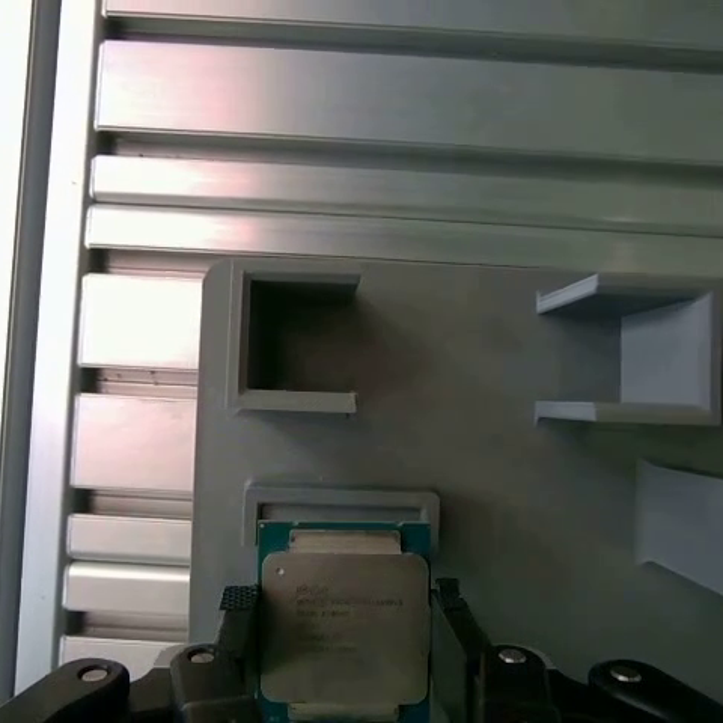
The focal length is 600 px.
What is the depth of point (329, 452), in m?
0.189
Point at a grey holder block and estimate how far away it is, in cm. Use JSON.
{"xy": [643, 332], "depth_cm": 17.8}
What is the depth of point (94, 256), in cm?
20.3
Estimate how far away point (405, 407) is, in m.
0.190
